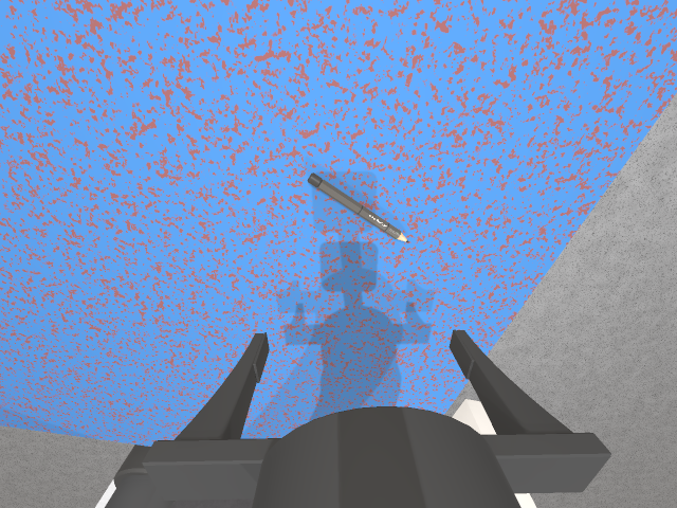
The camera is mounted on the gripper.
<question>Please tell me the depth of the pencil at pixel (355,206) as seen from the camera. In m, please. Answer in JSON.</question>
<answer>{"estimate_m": 0.175}</answer>
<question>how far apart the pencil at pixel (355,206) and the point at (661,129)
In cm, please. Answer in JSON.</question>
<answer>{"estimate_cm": 139.5}</answer>
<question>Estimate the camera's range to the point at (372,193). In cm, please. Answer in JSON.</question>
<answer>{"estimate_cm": 17.7}</answer>
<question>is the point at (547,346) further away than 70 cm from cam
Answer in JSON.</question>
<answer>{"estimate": true}</answer>
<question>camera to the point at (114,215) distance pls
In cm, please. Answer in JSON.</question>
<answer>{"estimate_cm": 18.6}</answer>
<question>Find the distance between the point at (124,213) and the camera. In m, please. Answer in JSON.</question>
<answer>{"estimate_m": 0.185}</answer>
